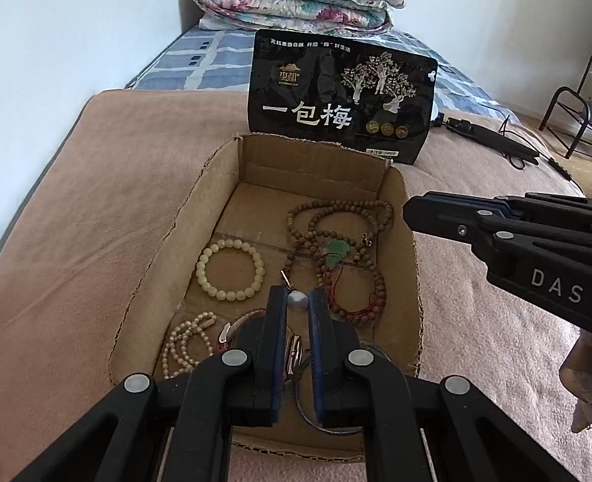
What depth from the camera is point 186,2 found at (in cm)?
84.0

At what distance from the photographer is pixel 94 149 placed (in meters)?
0.356

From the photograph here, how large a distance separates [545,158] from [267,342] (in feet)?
2.412

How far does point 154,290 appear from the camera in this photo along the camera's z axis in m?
0.196

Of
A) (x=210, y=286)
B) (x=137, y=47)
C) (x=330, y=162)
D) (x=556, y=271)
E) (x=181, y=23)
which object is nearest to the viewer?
(x=556, y=271)

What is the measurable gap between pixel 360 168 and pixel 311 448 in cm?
25.3

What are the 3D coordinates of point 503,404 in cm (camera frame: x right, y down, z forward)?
(17.6, 14.4, 20.1)

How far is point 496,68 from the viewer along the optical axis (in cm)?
146.8

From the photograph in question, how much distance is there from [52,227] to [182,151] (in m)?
0.189

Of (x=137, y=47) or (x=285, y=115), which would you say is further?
(x=137, y=47)

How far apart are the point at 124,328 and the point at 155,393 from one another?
12.1 cm

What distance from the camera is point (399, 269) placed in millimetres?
236

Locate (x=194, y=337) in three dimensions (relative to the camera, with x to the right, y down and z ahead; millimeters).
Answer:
(-75, 73, 220)

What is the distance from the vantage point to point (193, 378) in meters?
0.068

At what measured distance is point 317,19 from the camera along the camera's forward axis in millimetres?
900

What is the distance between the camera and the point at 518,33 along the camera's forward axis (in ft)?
4.116

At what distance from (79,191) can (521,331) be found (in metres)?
0.507

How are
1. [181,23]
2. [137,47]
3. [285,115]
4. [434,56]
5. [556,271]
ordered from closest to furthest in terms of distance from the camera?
[556,271] → [285,115] → [137,47] → [181,23] → [434,56]

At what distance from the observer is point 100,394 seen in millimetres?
181

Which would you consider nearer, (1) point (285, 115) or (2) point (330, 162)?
(2) point (330, 162)

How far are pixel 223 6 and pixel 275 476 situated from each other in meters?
1.139

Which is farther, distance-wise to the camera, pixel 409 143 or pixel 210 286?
pixel 409 143

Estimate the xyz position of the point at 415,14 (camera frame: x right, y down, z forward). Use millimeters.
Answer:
(633, -1168, 1246)
